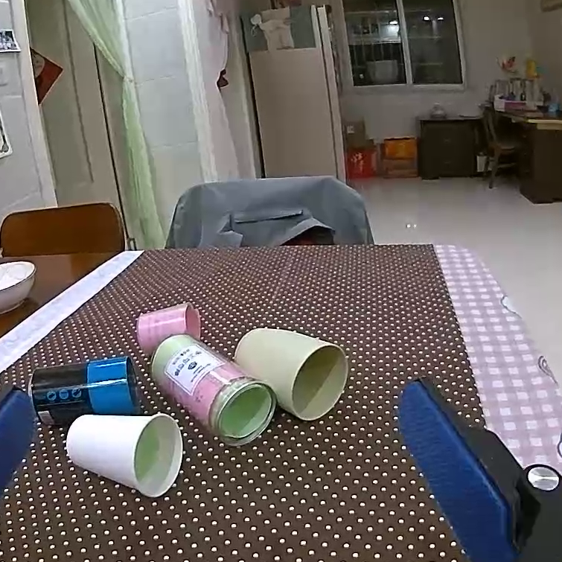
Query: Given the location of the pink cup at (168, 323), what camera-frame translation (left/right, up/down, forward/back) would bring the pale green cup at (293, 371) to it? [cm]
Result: 12.7 cm to the left, then 2.1 cm up, then 15.7 cm forward
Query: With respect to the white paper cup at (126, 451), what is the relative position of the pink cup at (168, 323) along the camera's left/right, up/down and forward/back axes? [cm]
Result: 1.3 cm to the right, then 7.2 cm up, then 22.0 cm forward
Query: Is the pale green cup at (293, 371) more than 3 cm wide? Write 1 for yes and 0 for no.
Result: 1
